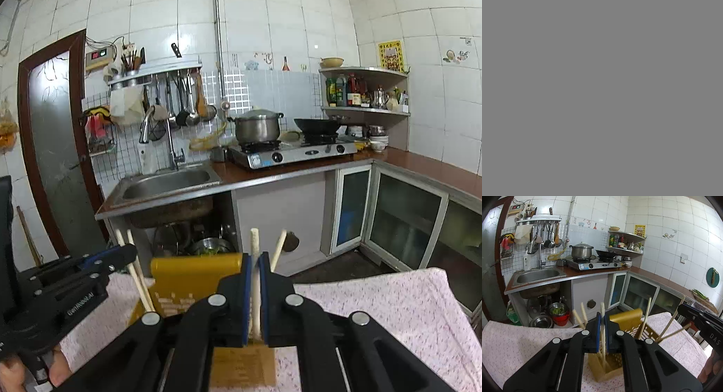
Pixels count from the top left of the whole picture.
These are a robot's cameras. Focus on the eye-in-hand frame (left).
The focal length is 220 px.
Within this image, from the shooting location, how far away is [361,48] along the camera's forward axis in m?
1.444

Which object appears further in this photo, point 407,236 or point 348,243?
point 348,243

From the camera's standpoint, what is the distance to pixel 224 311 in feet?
0.247

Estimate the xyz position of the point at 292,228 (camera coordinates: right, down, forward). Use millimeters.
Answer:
(296, 185, 1205)

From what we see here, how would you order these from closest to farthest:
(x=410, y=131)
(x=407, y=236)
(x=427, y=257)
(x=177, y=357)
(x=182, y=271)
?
(x=177, y=357) < (x=182, y=271) < (x=427, y=257) < (x=407, y=236) < (x=410, y=131)

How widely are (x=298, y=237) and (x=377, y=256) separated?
2.060ft

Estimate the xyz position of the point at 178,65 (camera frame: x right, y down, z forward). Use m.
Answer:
(-0.384, -0.787, 1.088)

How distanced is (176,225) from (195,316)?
52.85 inches

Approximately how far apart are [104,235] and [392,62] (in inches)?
106.09

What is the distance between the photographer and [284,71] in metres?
1.396

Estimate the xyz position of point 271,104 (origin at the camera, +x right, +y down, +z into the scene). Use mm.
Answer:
(214, -663, 1454)

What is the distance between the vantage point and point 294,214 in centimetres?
117.5

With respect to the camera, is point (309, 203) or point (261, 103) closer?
point (309, 203)

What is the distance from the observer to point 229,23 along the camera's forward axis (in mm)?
1148

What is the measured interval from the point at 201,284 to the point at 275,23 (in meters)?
1.760

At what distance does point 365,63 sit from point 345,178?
1.315 metres

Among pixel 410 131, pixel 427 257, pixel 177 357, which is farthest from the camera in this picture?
pixel 410 131

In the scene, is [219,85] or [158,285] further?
[219,85]

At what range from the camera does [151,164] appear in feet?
4.158

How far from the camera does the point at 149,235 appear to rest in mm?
1471

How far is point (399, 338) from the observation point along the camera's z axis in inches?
7.97

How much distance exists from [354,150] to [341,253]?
701mm

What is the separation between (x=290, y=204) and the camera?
3.727 ft
